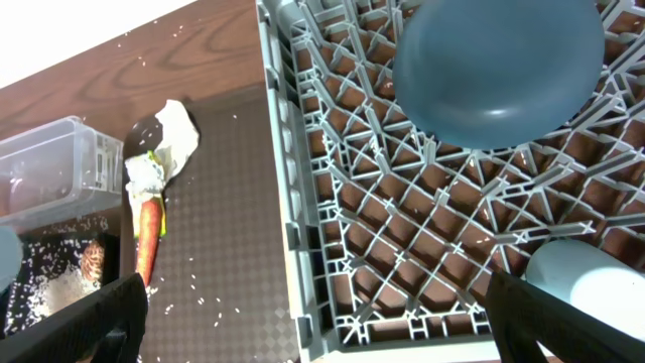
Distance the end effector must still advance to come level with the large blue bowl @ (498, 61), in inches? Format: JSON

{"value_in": 9.8}

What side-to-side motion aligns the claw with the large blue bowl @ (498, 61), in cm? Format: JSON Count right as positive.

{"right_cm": 16.4}

